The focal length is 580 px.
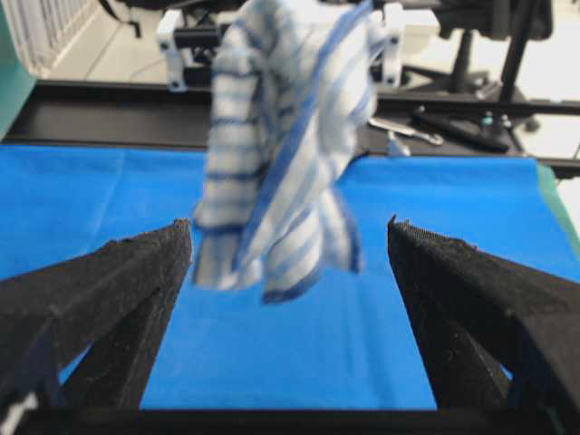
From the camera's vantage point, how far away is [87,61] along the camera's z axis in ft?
8.60

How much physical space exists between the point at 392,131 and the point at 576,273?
0.33 m

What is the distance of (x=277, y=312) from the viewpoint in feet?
1.73

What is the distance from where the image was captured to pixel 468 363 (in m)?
0.12

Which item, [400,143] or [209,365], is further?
[400,143]

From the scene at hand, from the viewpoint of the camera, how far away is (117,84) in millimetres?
886

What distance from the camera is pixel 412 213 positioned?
0.65 meters

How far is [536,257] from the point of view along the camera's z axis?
598mm

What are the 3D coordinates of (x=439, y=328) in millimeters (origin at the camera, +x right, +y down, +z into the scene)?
(37, 26, 132)

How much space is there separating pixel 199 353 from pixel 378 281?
0.19 metres

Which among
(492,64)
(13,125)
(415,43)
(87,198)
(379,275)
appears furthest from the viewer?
(492,64)

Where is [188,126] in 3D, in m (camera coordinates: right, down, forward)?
(-0.130, -0.124, 0.818)

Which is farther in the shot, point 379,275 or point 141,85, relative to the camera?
point 141,85

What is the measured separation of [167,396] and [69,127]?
19.19 inches

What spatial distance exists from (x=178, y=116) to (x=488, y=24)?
1570 millimetres

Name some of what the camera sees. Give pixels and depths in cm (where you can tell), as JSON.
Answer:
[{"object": "black rail", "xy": [100, 113], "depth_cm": 84.1}, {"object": "towel", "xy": [281, 154]}]

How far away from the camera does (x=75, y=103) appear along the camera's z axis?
2.846 ft

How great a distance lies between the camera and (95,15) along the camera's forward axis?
317.8 centimetres
